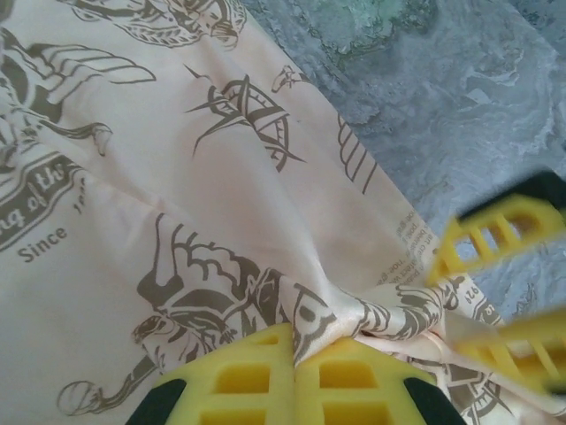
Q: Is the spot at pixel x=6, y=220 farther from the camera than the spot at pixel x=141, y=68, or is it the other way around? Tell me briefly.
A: The spot at pixel x=141, y=68 is farther.
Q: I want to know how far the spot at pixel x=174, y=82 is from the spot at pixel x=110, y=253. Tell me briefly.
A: 11 centimetres
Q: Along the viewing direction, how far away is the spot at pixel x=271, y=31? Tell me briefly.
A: Maybe 27 centimetres.
